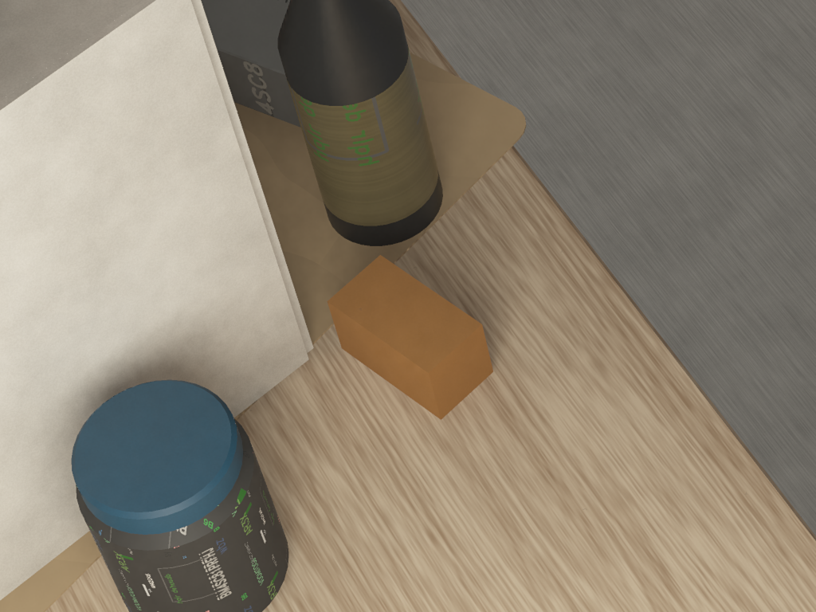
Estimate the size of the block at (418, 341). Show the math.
Actual span ~ 7.5 cm
Edge pixels: (343, 287), (478, 384)
Span in the image = sqrt((478 - 343)**2 + (384 - 287)**2) = 166 px
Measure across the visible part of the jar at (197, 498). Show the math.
Actual span ~ 7.3 cm
Edge pixels: (93, 537), (262, 474)
Span in the image = sqrt((262 - 93)**2 + (537 - 474)**2) = 180 px
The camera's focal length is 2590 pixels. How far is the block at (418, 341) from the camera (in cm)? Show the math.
Depth = focal length * actual span / span in the image = 2590 * 7.5 / 166 = 117.0 cm
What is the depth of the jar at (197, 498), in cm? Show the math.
Depth = focal length * actual span / span in the image = 2590 * 7.3 / 180 = 105.0 cm
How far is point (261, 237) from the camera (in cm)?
111.7
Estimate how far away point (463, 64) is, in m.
2.14
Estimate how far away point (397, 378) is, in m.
1.16
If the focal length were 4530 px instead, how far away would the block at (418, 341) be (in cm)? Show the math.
Depth = focal length * actual span / span in the image = 4530 * 7.5 / 166 = 204.7 cm
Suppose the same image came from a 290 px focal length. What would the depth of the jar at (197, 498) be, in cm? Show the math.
Depth = focal length * actual span / span in the image = 290 * 7.3 / 180 = 11.8 cm
